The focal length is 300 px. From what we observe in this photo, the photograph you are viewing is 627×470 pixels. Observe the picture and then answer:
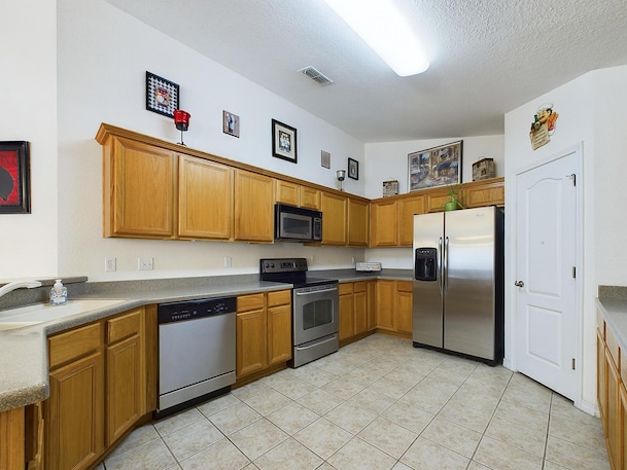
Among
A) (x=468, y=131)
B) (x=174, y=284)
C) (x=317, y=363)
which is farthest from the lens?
(x=468, y=131)

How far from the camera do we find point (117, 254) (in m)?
2.41

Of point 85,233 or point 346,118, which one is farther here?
point 346,118

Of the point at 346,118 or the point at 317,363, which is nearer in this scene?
the point at 317,363

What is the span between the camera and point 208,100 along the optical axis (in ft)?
9.98

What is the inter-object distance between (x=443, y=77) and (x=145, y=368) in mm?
3586

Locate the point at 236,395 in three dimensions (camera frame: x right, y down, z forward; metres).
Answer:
(-0.67, 1.39, 2.54)

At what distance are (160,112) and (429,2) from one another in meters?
2.32

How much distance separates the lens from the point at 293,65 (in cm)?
300

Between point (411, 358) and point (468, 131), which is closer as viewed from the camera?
point (411, 358)

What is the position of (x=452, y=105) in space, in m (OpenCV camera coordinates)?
(1.59, -1.48, 3.45)

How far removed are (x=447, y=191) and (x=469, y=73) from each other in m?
1.60

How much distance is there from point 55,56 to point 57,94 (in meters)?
0.29

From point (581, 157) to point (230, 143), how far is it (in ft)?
10.5

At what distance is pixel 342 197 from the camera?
14.0 feet

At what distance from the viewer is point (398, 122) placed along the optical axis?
162 inches

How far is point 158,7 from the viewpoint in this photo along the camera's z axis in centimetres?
241

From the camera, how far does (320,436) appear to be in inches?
78.1

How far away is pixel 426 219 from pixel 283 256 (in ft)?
6.13

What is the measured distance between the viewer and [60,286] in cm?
189

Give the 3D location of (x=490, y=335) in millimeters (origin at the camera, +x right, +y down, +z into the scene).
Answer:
(1916, 1096, 3233)

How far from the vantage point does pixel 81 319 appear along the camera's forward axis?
1515 millimetres

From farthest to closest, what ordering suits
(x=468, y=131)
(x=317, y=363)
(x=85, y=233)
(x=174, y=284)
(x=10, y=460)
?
(x=468, y=131)
(x=317, y=363)
(x=174, y=284)
(x=85, y=233)
(x=10, y=460)
